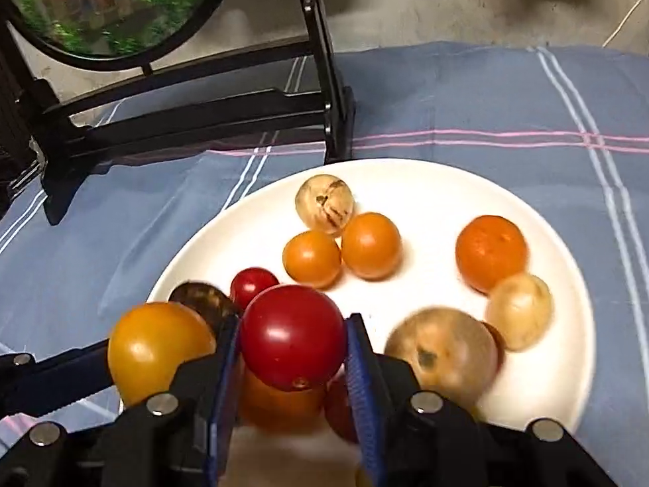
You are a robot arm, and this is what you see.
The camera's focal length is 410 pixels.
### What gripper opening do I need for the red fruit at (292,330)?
about 29 mm

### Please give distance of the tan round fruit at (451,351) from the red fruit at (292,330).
about 68 mm

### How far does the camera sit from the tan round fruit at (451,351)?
about 136 mm

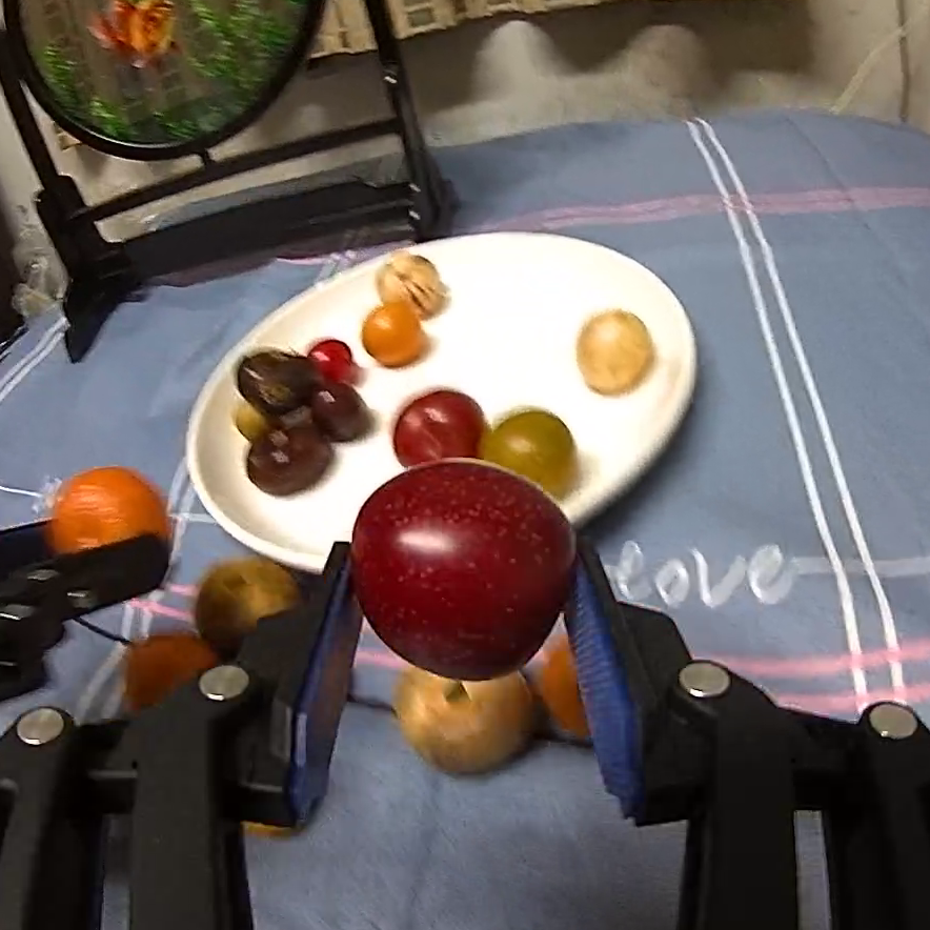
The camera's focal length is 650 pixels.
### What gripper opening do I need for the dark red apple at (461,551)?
about 38 mm

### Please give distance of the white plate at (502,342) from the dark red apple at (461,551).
about 266 mm

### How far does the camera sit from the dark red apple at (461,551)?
about 100 mm

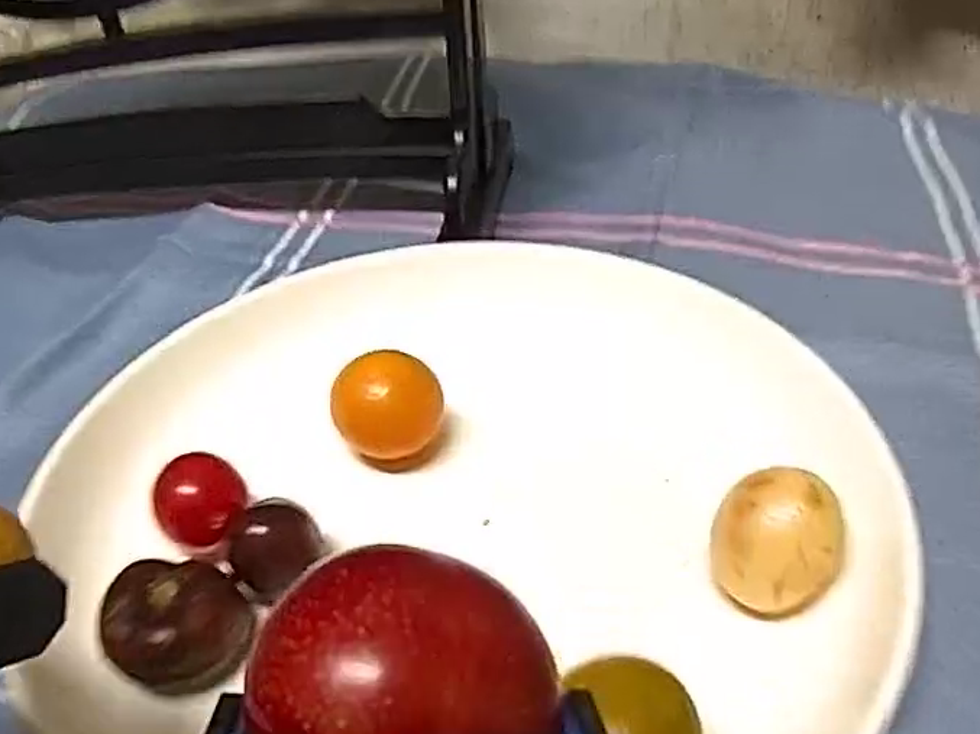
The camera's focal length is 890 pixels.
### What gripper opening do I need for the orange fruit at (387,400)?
about 35 mm

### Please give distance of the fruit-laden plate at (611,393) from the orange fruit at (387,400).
about 78 mm

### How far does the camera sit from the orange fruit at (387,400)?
about 271 mm

